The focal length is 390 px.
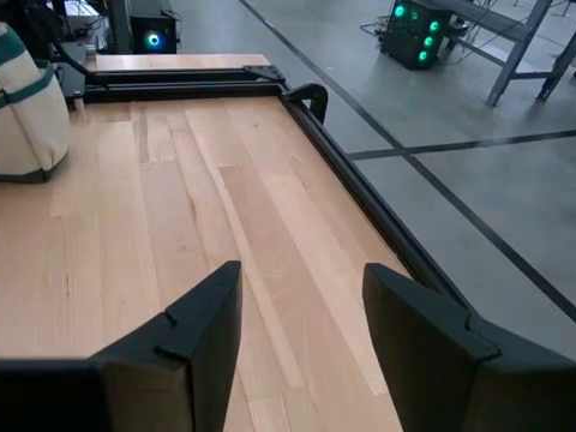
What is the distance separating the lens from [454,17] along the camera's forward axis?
340.0cm

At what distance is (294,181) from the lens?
0.485 metres

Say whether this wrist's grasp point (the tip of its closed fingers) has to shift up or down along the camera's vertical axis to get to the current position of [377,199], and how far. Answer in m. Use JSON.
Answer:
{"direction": "up", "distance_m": 0.037}

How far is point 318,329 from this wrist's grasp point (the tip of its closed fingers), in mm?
235

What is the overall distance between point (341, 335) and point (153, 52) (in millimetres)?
2277

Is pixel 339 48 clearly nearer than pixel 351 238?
No

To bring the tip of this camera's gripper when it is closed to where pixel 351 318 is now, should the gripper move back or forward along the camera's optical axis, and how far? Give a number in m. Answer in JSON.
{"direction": "forward", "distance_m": 0.233}

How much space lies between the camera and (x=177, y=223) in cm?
40.1

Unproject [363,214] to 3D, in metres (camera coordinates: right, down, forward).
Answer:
(0.086, -0.002, 0.456)

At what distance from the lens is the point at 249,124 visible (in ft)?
1.902

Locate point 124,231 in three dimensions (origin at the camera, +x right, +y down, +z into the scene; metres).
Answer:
(-0.164, 0.015, 0.382)

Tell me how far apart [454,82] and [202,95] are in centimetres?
324.2

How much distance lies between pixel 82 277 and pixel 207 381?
1.023 feet

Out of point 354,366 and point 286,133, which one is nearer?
point 354,366

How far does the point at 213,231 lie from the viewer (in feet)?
1.315

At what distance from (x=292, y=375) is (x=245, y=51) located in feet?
10.705

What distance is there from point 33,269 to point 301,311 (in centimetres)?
24.0

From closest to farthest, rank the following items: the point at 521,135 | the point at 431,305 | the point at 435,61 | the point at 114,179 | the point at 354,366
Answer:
the point at 431,305 → the point at 354,366 → the point at 114,179 → the point at 521,135 → the point at 435,61

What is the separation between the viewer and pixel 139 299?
32.6 centimetres

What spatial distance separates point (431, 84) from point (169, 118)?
310.7 centimetres

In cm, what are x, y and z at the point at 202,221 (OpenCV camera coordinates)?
(-9.1, 0.6, 40.9)

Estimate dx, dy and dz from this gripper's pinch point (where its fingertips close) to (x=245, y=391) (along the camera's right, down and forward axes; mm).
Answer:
(-37, 110, 172)

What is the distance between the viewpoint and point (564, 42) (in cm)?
376.4

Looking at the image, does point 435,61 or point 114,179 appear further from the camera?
point 435,61

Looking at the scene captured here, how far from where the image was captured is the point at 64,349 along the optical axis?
11.12 inches

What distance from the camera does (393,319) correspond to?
3.43 inches

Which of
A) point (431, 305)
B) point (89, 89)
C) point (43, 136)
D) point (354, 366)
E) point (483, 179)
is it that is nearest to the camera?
point (431, 305)
